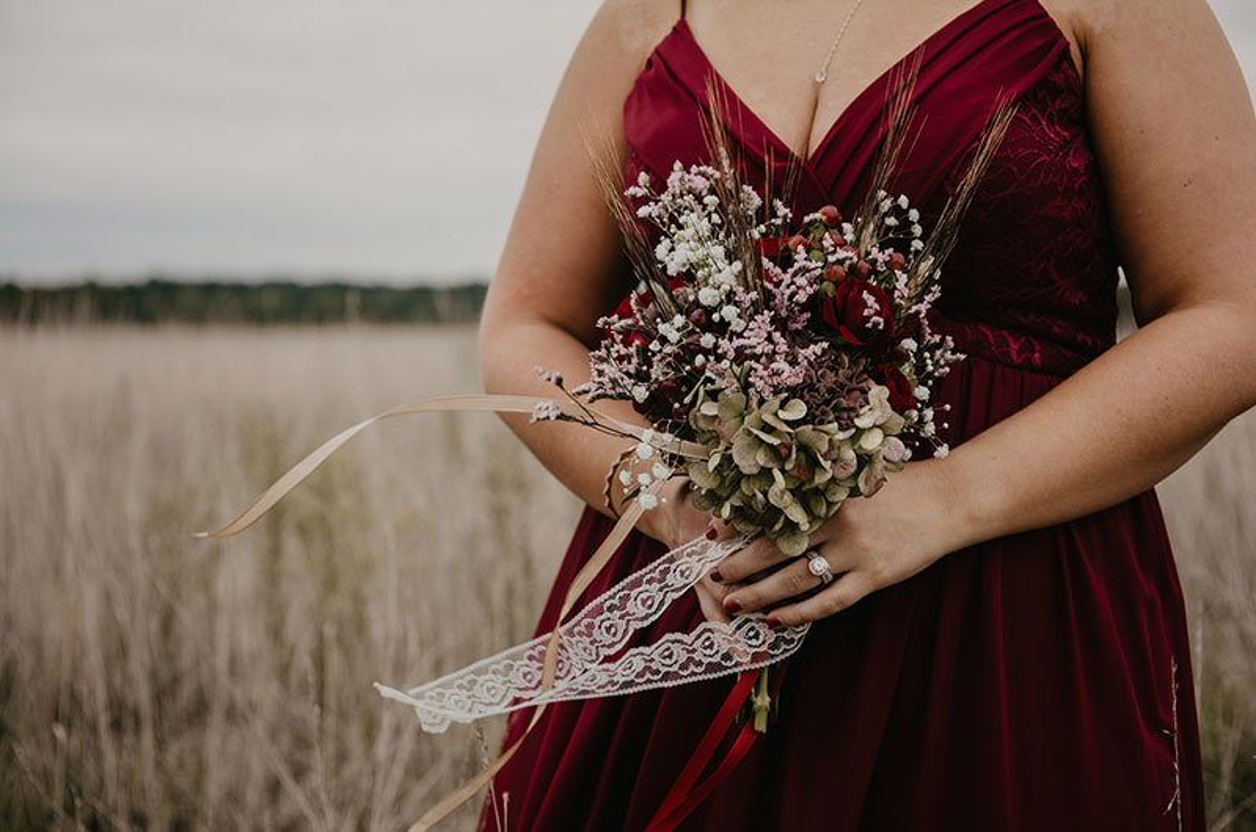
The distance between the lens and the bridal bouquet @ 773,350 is 38.0 inches.
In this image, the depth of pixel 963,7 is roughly 46.9 inches.
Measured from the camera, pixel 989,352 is 46.1 inches away.
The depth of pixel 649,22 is 52.6 inches.
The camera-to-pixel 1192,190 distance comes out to 44.1 inches.
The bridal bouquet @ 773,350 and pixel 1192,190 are 15.7 inches apart.
